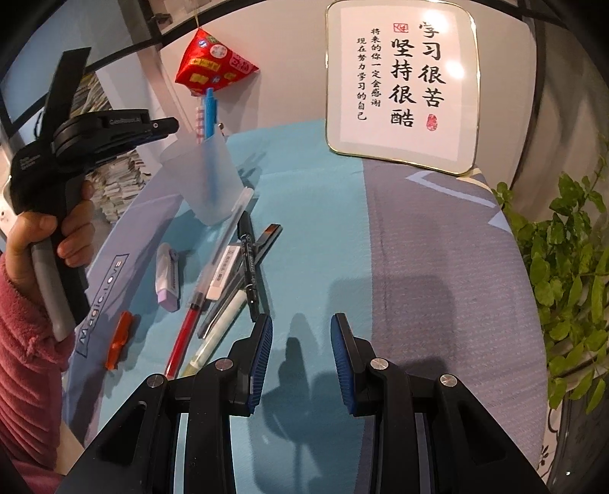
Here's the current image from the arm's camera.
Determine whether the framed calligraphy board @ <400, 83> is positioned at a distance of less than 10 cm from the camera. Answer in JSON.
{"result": false}

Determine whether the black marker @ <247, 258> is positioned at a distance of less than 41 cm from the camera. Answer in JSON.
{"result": true}

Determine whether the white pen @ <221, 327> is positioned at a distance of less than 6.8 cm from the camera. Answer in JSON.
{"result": false}

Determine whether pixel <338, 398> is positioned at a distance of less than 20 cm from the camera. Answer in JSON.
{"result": true}

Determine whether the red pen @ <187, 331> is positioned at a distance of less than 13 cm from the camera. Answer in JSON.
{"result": false}

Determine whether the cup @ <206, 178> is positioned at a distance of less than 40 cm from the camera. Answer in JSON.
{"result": true}

